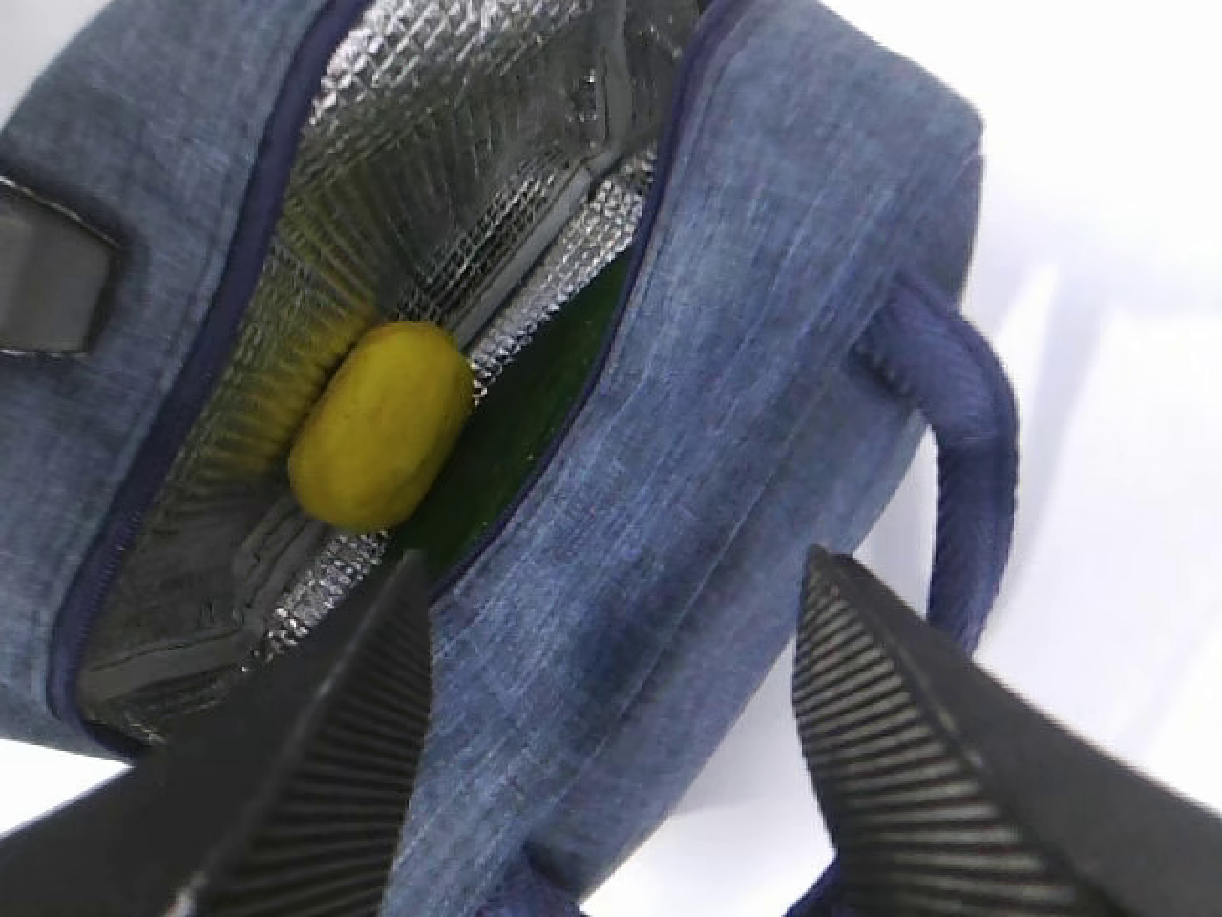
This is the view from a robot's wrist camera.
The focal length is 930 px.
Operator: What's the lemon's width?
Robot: Approximately 1.6 in
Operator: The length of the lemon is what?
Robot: Approximately 2.5 in
